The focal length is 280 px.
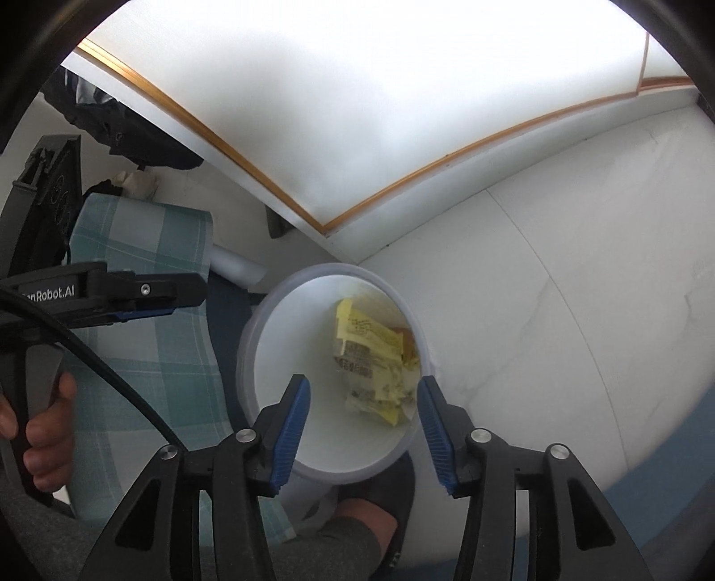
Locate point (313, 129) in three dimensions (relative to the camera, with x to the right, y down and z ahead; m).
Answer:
(-0.052, -0.182, 0.231)

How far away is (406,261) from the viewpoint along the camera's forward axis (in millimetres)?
473

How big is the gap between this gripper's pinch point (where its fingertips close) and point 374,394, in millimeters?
276

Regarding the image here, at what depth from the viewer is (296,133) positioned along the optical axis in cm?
22.9

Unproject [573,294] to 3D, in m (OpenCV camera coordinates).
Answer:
(0.334, -0.026, 0.349)

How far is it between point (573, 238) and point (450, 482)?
0.477 m

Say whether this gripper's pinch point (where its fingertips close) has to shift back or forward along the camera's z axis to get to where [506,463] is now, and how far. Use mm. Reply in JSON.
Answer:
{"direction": "back", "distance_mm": 70}

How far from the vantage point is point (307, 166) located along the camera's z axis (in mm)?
273

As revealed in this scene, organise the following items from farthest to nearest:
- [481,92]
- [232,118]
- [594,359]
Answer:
[594,359] → [481,92] → [232,118]

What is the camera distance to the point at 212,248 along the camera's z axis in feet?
1.137

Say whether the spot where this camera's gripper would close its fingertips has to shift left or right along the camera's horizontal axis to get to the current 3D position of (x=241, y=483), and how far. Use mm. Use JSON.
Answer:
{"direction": "left", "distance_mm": 32}

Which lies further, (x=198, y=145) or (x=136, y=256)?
(x=136, y=256)

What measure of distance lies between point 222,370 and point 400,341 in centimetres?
24.3

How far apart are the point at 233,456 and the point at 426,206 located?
0.437m

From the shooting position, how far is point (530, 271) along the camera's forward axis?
1.264ft

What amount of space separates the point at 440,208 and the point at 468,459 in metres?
0.448

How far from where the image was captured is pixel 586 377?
31.6 cm

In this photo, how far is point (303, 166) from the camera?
0.888ft

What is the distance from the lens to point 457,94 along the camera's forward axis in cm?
23.3

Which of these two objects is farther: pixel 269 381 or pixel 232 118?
pixel 269 381

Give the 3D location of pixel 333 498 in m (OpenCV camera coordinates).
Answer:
(-0.046, 0.280, 0.341)

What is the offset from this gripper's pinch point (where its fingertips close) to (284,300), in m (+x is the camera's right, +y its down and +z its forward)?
(-0.082, -0.047, 0.144)

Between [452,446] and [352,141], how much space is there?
29.9cm

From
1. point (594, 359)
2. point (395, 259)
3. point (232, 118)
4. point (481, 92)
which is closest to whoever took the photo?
point (232, 118)

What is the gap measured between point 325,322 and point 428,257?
222 millimetres

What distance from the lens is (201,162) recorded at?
37.4 cm
